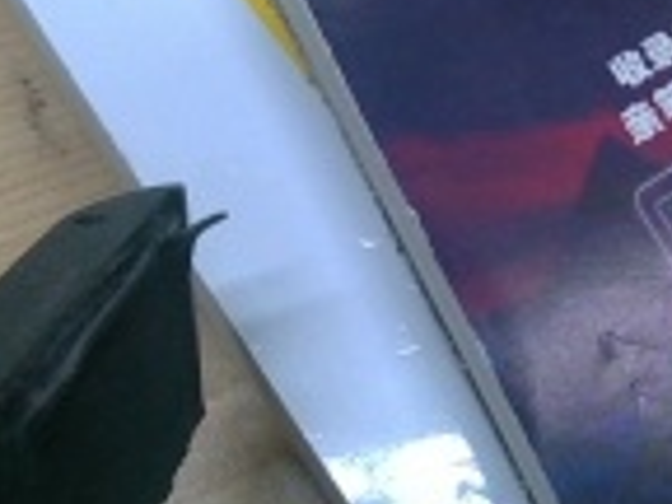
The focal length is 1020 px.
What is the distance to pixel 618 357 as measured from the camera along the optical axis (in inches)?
3.94

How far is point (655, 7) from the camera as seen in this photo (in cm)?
12.0

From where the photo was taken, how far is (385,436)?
0.105m

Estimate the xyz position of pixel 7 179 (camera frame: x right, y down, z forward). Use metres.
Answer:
(-0.045, -0.010, 0.146)

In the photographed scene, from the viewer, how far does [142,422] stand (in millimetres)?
81

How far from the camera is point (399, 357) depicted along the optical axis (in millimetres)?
109

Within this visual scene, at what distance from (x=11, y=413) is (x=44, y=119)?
95mm

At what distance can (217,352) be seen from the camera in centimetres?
13.1

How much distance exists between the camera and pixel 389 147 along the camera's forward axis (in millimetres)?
111

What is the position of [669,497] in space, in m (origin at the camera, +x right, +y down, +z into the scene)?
(0.031, 0.023, 0.094)

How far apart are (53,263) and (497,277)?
45 mm

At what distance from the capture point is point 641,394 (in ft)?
0.322

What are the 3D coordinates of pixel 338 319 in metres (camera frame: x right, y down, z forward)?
(0.001, 0.007, 0.111)

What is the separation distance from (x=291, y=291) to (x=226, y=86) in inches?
1.16

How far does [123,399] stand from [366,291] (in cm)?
4.1

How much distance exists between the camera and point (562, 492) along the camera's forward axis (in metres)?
0.094

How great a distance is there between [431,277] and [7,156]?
0.231 feet
